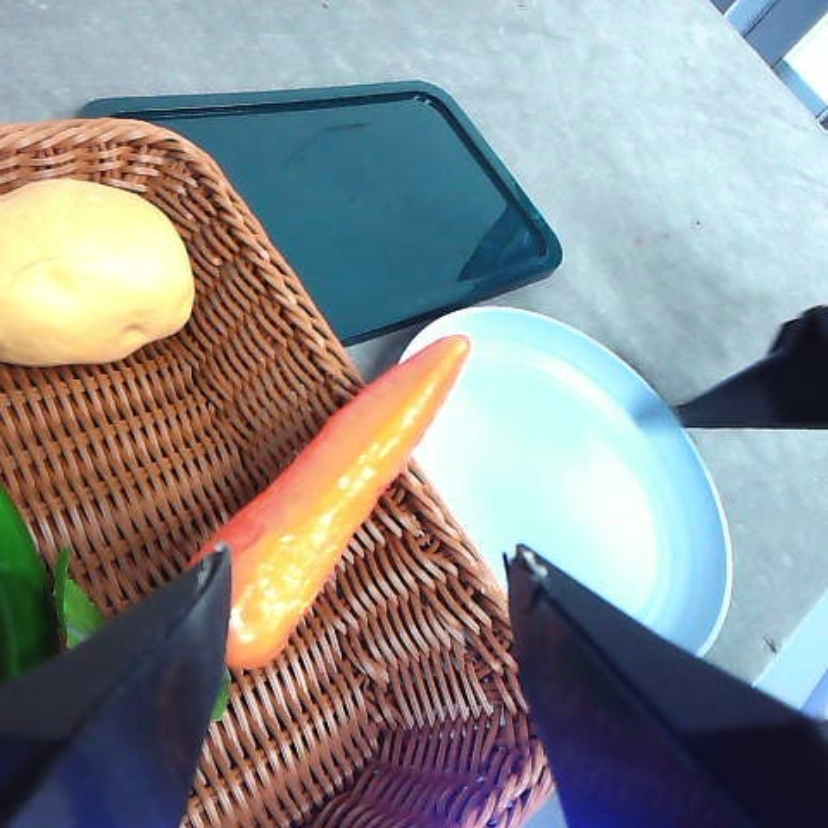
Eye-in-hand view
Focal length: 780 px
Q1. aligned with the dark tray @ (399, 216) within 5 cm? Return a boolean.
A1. true

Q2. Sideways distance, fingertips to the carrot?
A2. I'd say 2.7 cm left.

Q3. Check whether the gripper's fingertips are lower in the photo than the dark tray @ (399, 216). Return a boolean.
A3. True.

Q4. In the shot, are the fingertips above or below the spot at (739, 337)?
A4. The fingertips appear below the spot at (739, 337) in the shot.

